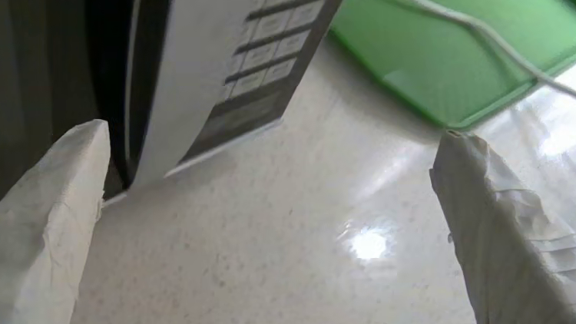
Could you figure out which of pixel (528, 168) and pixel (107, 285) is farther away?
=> Pixel (528, 168).
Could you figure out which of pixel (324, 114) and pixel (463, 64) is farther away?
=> Pixel (463, 64).
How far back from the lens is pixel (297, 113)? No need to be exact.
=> 15 inches.
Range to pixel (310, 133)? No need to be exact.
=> 15 inches.
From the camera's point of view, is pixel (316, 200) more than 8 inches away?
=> Yep.
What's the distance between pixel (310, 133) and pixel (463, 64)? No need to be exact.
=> 8 inches.
